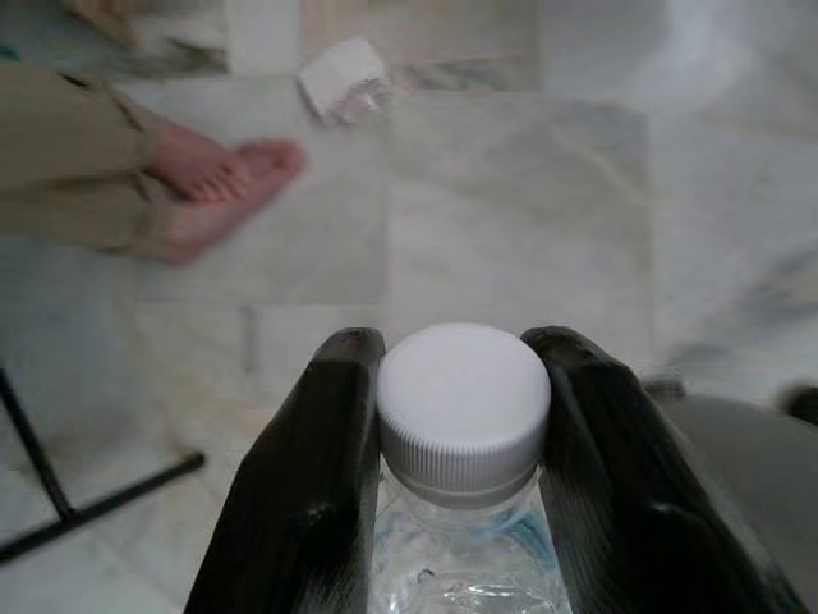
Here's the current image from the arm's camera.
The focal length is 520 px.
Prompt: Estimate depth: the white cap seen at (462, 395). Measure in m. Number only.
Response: 0.078

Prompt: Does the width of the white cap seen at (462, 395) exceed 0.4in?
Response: yes

